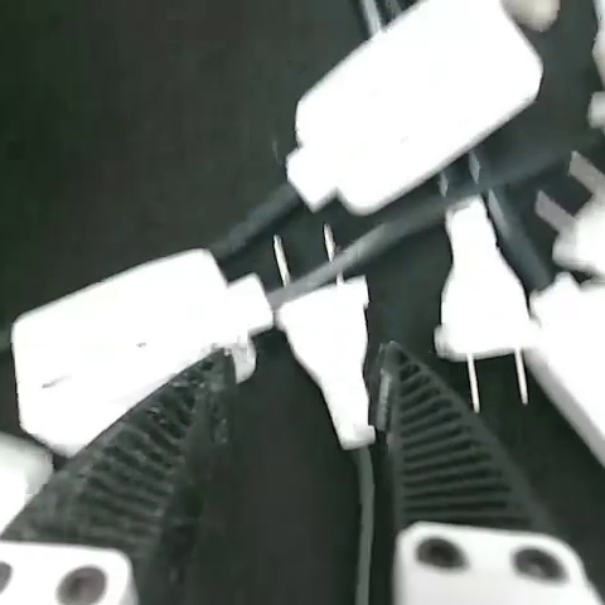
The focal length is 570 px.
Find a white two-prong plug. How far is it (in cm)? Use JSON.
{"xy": [328, 343], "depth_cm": 14.5}
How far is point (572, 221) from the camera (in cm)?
14.7
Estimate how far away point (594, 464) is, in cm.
15.7
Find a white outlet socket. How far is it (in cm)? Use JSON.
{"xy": [124, 347], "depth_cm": 14.3}
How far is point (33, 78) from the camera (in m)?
0.140
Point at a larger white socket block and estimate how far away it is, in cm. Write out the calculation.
Pixel: (414, 95)
Edge pixels: (362, 47), (448, 164)
Size in the image = sqrt((448 - 362)**2 + (164 - 47)**2) = 145 px
True size ~ 3.1 cm
Depth = focal length * true size / size in the image = 570 * 3.1 / 145 = 12.2 cm
